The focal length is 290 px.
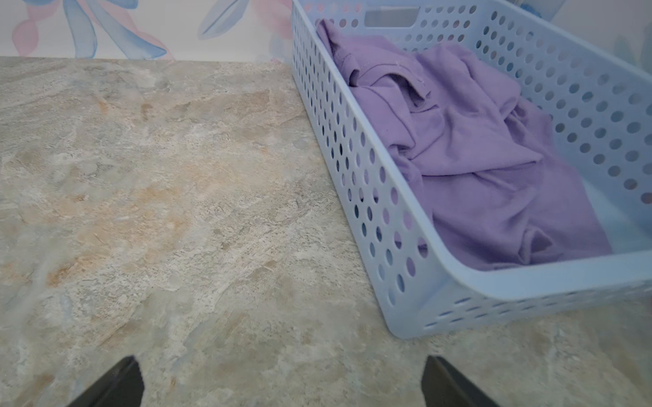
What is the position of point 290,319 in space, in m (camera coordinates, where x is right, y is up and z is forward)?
(-0.022, -0.064, 0.173)

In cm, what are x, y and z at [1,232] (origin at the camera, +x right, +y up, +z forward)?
(-22.2, -1.8, 17.5)

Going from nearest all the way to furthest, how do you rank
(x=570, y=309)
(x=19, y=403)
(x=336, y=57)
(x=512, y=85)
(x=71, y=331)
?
(x=19, y=403)
(x=71, y=331)
(x=570, y=309)
(x=336, y=57)
(x=512, y=85)

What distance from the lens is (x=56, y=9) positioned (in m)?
0.320

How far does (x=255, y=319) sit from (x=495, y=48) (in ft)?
1.295

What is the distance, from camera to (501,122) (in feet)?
0.954

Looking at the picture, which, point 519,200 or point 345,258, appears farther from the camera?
point 519,200

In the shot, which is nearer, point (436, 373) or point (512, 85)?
point (436, 373)

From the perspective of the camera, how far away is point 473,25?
15.59 inches

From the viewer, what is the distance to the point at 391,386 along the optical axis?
16.1 centimetres

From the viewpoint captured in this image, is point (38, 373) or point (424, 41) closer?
point (38, 373)

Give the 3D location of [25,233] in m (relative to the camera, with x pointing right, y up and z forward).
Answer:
(-0.207, -0.019, 0.177)

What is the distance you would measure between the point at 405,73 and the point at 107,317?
278 millimetres

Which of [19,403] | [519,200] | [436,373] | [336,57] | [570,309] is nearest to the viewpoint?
[436,373]

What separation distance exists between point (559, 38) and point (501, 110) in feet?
0.263

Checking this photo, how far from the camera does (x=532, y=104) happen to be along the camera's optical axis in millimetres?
331

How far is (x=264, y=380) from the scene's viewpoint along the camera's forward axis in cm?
15.1

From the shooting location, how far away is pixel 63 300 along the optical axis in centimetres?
15.6

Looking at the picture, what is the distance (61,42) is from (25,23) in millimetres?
39

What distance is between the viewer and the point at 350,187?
211 millimetres

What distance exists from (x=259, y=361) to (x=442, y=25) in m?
0.417

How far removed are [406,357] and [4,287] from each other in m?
0.241

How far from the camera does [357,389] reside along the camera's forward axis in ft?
0.514
